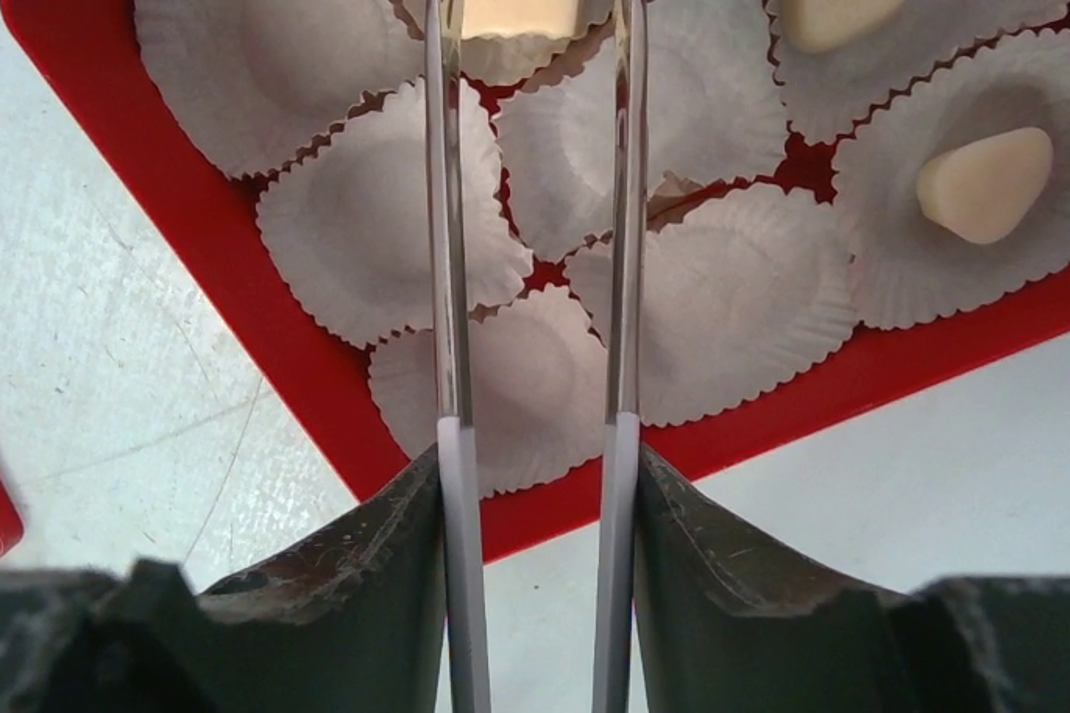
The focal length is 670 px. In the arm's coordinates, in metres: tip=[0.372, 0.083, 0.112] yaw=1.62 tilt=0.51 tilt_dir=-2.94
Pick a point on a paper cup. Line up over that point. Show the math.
Paper cup: pixel (1042, 81)
Where the gripper would land: (561, 335)
Gap right in the image ~ 0.135 m
Gap up in the image ~ 0.077 m
Image right, in the arm's axes = (cos(yaw), sin(yaw)) = (cos(1.62), sin(1.62)) = (-0.049, 0.999)
Image up, in the arm's axes = (-sin(yaw), cos(yaw)) = (-0.999, -0.049)
Move = gap right * image right + gap up * image up = 0.135 * (-0.049, 0.999) + 0.077 * (-0.999, -0.049) = (-0.084, 0.131) m
Target = tip + move = (0.372, 0.083) + (-0.084, 0.131) = (0.288, 0.214) m
Distance to move = sqrt((-0.084)**2 + 0.131**2) = 0.156 m
Already lined up (within 0.02 m)? 0.156 >= 0.02, so no
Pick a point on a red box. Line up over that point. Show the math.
Red box: pixel (74, 35)
Where the gripper would land: (561, 335)
Gap right in the image ~ -0.127 m
Gap up in the image ~ 0.093 m
Image right, in the arm's axes = (cos(yaw), sin(yaw)) = (cos(1.62), sin(1.62)) = (-0.049, 0.999)
Image up, in the arm's axes = (-sin(yaw), cos(yaw)) = (-0.999, -0.049)
Move = gap right * image right + gap up * image up = -0.127 * (-0.049, 0.999) + 0.093 * (-0.999, -0.049) = (-0.087, -0.131) m
Target = tip + move = (0.372, 0.083) + (-0.087, -0.131) = (0.285, -0.048) m
Distance to move = sqrt((-0.087)**2 + (-0.131)**2) = 0.157 m
Already lined up (within 0.02 m)? 0.157 >= 0.02, so no
